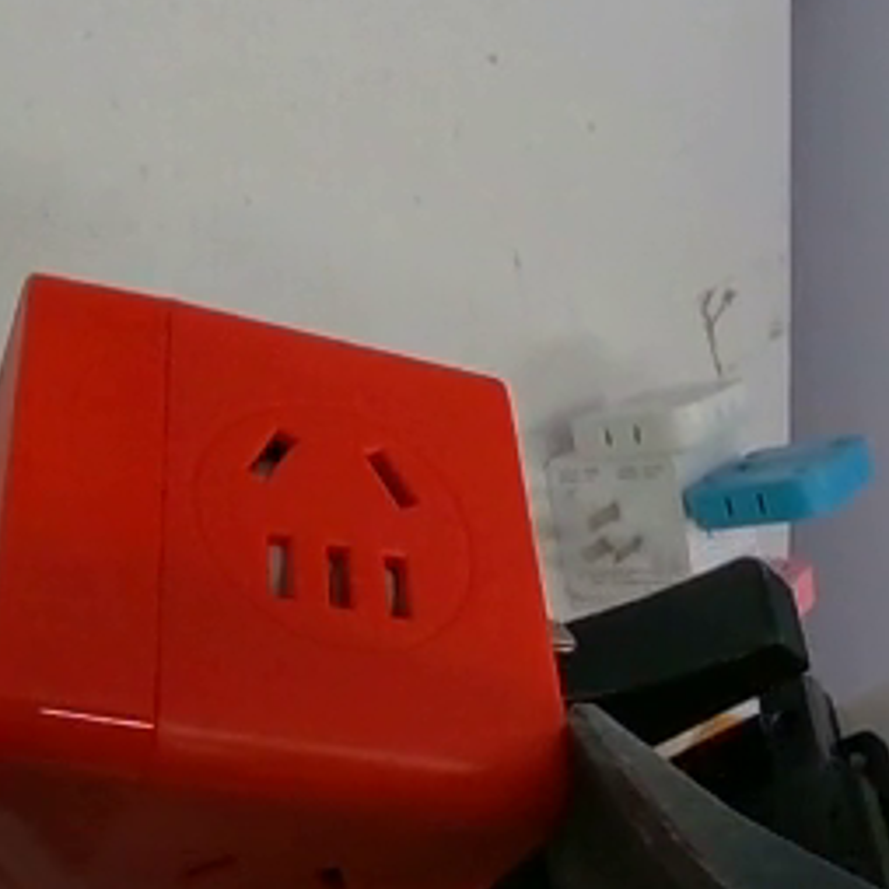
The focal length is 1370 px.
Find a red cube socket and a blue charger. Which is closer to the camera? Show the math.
Red cube socket: at (250, 719), depth: about 12.1 cm
Blue charger: at (803, 481), depth: about 49.0 cm
Compare the depths: 12.1 < 49.0
Closer: red cube socket
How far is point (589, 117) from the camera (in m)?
0.60
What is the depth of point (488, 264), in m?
0.54
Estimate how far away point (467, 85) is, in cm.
53.3
